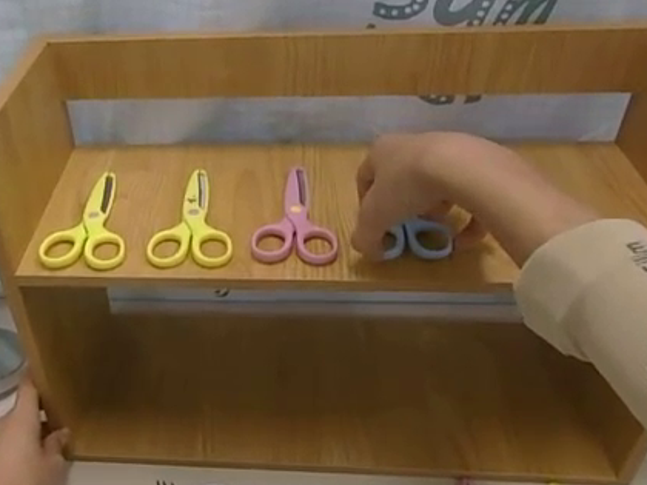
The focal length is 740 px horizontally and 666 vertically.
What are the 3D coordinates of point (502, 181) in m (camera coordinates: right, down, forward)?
(0.087, -0.034, 0.389)

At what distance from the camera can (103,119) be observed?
2.174ft

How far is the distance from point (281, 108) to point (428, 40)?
5.90 inches

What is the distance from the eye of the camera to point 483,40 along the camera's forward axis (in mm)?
596

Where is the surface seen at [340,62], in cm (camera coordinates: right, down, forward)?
(1.3, -16.0, 59.9)

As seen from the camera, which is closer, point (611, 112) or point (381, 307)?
point (611, 112)

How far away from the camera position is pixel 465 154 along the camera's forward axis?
0.409m

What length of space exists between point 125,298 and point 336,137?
1.063 ft

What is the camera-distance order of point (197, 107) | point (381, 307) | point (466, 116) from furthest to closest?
point (381, 307)
point (466, 116)
point (197, 107)

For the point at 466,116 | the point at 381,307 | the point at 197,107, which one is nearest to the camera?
the point at 197,107

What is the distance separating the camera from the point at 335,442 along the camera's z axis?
2.276 ft

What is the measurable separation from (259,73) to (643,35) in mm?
289

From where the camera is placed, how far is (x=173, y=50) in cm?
58.1

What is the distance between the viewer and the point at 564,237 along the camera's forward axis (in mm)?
349

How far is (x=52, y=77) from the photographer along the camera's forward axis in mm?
568

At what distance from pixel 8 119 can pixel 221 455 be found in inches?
15.18

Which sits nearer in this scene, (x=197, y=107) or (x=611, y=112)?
(x=197, y=107)

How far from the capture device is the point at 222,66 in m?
0.590

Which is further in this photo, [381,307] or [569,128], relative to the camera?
[381,307]

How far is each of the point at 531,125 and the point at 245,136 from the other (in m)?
0.257

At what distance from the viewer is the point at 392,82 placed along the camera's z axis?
615mm

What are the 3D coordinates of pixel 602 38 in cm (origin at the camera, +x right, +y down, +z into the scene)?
(20.9, -17.4, 60.4)

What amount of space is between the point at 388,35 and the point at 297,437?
40.0 centimetres
